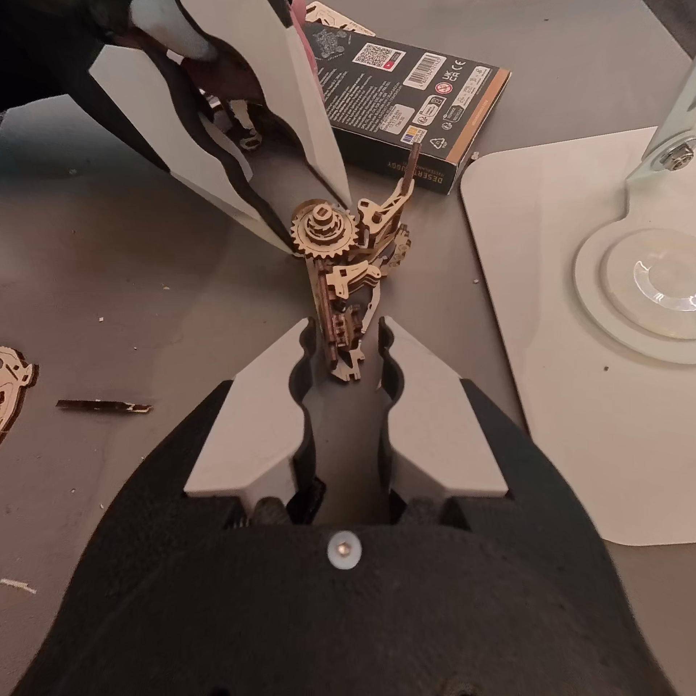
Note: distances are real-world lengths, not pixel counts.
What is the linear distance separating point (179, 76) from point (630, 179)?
245mm

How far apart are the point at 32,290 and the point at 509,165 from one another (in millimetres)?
338

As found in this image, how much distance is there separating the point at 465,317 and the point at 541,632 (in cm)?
14.2

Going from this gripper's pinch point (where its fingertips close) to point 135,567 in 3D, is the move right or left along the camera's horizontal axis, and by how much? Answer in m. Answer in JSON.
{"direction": "left", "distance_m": 0.037}

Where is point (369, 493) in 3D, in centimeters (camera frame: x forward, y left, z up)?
(14.1, -1.0, -7.0)

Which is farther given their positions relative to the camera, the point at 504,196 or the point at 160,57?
the point at 504,196

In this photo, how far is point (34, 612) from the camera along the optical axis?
0.454 feet

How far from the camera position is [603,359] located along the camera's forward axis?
146 mm

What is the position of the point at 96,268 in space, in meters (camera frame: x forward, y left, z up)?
(0.206, 0.177, 0.056)

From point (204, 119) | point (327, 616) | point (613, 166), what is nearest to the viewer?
point (327, 616)

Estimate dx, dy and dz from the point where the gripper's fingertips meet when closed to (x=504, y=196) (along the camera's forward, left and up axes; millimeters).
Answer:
(33, -99, 81)

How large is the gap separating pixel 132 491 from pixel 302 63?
5.99 inches

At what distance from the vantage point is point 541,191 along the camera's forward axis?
0.183 m

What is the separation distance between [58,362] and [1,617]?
128 millimetres

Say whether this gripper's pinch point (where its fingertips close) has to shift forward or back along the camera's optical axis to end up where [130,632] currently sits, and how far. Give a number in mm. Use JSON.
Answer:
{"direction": "back", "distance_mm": 112}

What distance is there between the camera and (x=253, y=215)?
14.1 centimetres

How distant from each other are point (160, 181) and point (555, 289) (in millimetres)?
286

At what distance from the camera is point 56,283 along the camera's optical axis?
0.204 meters

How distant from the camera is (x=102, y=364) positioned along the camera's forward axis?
0.179m

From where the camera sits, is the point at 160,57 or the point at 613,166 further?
the point at 613,166

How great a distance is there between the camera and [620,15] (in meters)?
0.234

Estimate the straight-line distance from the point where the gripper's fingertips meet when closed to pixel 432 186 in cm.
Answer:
11.3

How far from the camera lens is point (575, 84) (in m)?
0.214

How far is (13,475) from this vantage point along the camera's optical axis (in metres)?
0.162

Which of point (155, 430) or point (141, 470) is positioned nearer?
point (141, 470)

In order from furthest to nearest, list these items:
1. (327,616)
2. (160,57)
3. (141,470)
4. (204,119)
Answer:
(204,119)
(160,57)
(141,470)
(327,616)

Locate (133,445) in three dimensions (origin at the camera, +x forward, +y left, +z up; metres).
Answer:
(0.161, 0.118, -0.054)
